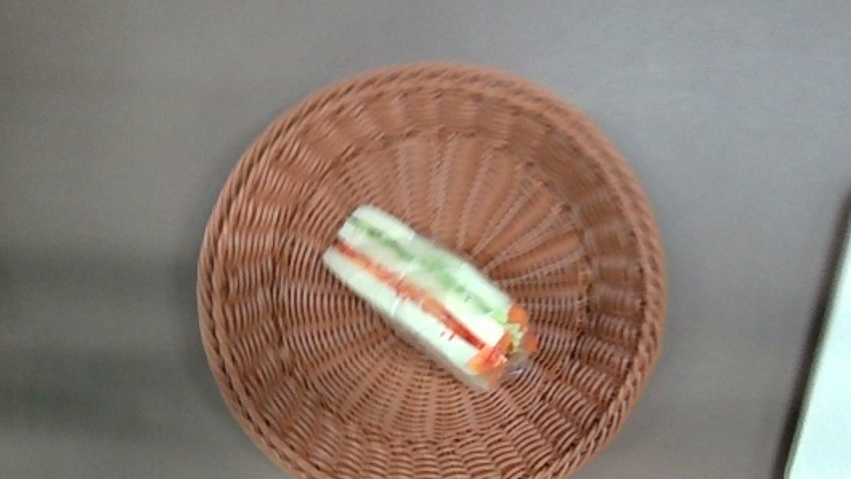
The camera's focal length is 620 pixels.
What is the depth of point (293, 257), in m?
0.423
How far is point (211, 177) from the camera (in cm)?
42.1
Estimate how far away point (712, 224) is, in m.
0.430
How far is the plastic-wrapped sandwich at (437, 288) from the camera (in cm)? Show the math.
Physical size ≈ 5.2 cm
Edges: (403, 333), (460, 259)
Size in the image = √((460 - 403)² + (333 - 259)²) = 93 px
Distance from the camera = focal length · physical size / size in the image = 620 · 5.2 / 93 = 34.7 cm
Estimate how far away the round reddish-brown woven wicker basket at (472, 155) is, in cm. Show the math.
Physical size ≈ 28.9 cm
Edges: (199, 291), (663, 291)
Size in the image = 663 - 199 = 464 px
Distance from the camera = focal length · physical size / size in the image = 620 · 28.9 / 464 = 38.6 cm
